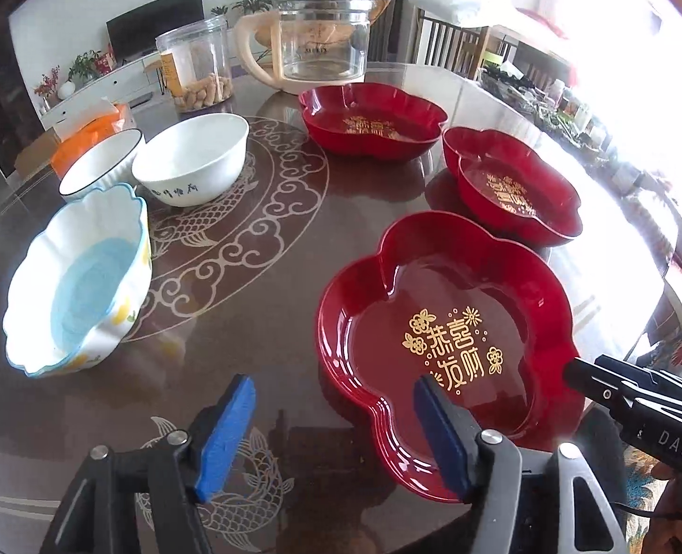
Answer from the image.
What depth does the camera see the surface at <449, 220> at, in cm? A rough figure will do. about 19 cm
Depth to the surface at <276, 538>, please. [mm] about 109 mm
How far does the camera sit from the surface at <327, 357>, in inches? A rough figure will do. about 5 in
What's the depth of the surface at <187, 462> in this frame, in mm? about 58 mm
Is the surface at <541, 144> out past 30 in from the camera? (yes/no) no
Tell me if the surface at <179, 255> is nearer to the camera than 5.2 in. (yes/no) no
